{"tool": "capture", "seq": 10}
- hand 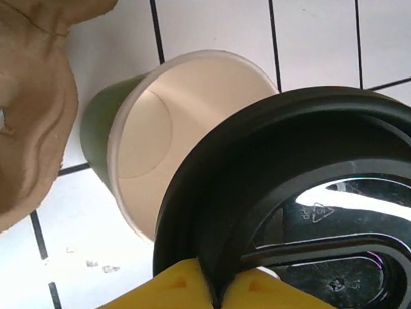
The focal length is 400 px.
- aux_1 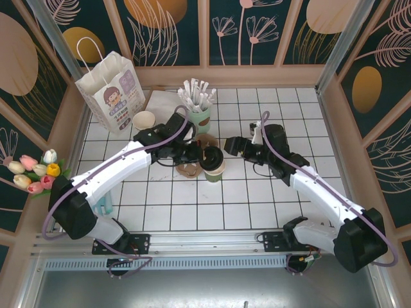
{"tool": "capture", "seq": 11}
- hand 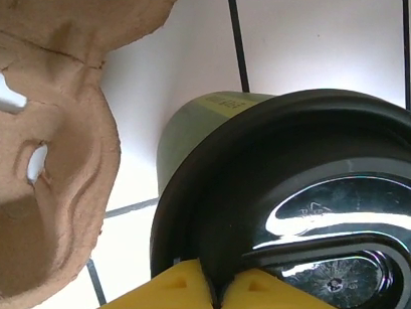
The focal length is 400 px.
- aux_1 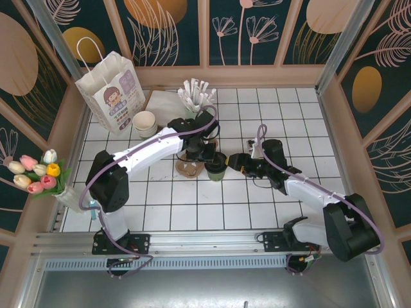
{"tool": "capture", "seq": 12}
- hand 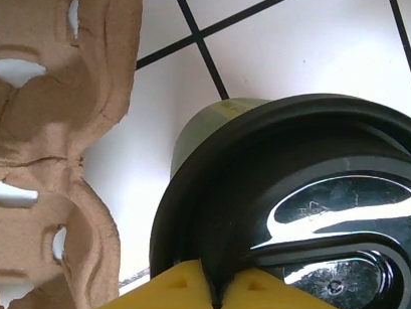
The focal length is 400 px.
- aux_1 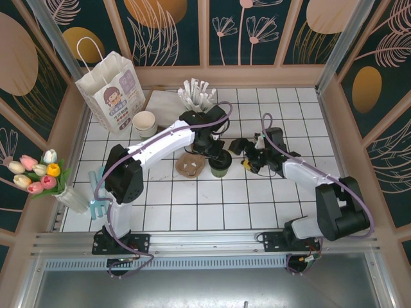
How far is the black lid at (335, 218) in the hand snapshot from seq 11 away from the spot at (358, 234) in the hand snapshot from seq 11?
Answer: 0.8 cm.
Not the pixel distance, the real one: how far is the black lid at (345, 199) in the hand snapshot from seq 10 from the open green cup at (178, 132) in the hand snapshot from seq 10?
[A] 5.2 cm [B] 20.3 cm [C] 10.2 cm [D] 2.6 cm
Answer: B
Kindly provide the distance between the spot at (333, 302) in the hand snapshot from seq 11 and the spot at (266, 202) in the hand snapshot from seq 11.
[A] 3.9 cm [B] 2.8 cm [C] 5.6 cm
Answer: A
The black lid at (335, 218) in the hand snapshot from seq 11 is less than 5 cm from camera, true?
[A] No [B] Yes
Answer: A
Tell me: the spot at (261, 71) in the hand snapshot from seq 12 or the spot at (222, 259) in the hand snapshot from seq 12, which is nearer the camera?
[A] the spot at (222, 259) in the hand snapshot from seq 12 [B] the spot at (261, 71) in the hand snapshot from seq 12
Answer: A
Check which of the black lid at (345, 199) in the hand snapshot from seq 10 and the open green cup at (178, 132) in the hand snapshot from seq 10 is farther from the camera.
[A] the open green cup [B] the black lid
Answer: A
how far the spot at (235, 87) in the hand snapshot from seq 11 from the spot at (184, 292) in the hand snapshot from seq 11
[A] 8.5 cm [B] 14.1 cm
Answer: B
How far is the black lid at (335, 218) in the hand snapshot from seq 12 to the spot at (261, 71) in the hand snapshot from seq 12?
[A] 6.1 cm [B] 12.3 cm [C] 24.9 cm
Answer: B
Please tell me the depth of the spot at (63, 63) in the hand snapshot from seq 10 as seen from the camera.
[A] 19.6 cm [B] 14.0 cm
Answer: A
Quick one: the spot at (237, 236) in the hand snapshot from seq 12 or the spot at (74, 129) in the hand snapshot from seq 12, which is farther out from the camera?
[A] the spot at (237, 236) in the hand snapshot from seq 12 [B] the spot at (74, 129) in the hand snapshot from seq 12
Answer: B
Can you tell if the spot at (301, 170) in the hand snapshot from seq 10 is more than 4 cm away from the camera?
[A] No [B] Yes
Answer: B
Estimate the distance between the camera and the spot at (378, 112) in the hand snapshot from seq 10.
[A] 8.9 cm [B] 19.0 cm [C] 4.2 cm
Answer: A
